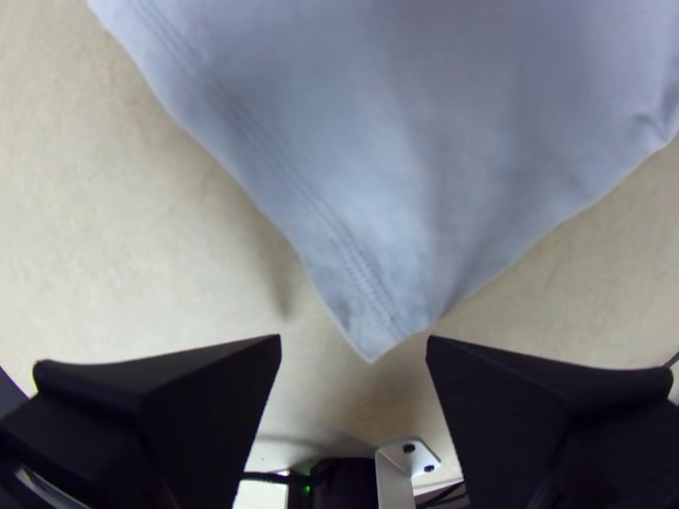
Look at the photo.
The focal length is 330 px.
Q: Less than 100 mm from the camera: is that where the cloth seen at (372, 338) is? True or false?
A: false
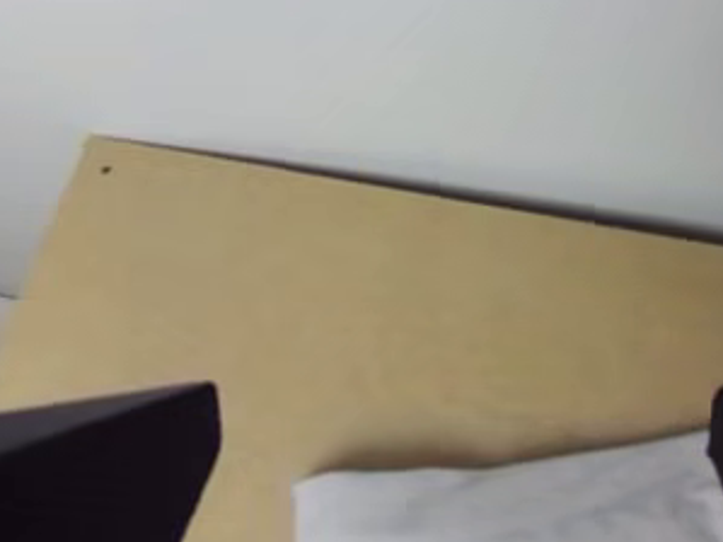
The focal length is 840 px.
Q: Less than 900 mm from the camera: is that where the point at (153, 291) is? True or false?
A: true
